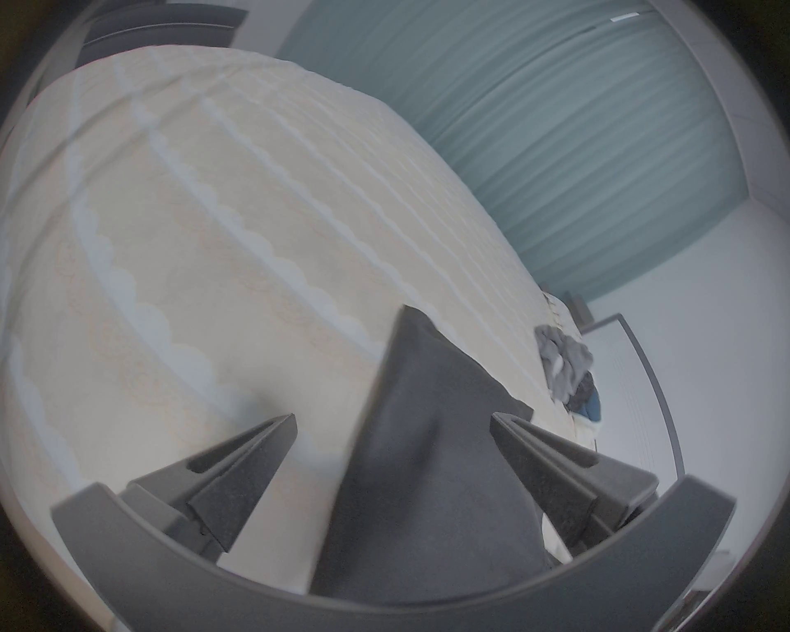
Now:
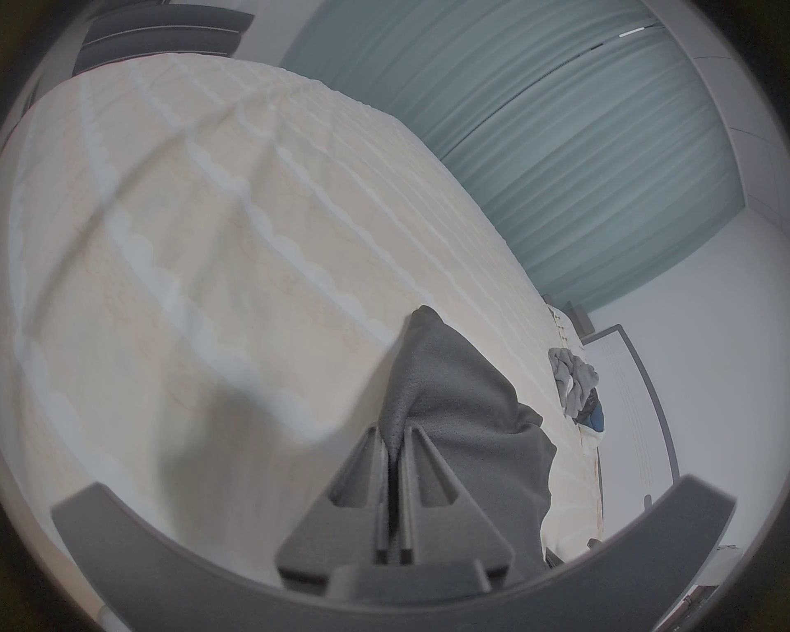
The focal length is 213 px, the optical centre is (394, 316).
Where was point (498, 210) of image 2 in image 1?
[490, 193]
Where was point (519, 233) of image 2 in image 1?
[513, 217]
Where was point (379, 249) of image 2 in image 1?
[277, 162]
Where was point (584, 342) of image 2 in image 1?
[582, 331]
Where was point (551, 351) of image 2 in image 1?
[537, 328]
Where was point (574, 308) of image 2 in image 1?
[573, 298]
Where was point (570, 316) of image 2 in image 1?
[568, 304]
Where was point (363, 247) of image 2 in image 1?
[255, 158]
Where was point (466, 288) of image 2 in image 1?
[402, 222]
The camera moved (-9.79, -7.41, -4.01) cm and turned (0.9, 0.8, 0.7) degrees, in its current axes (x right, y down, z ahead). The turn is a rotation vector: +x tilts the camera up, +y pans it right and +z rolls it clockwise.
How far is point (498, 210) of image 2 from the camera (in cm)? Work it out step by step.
Same point in image 1: (490, 193)
Lens distortion: too large to triangulate
Depth by eye ≈ 124.5 cm
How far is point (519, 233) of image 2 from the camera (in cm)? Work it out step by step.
Same point in image 1: (513, 217)
Lens distortion: too large to triangulate
Depth by eye ≈ 128.9 cm
